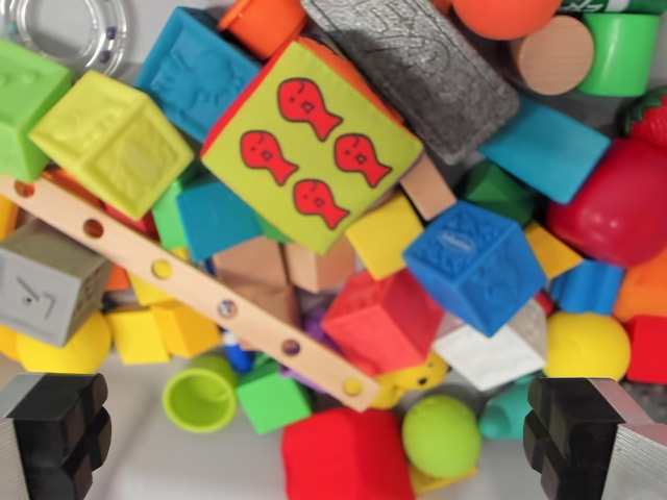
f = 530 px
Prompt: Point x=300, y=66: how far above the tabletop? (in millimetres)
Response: about 65 mm

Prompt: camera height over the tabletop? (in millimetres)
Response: about 312 mm

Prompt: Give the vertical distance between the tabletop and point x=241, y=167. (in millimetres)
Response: about 67 mm

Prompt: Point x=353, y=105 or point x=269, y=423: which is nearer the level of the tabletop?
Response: point x=269, y=423

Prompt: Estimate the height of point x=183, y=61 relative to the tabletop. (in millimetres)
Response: about 0 mm

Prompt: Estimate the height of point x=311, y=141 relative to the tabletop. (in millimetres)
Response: about 69 mm

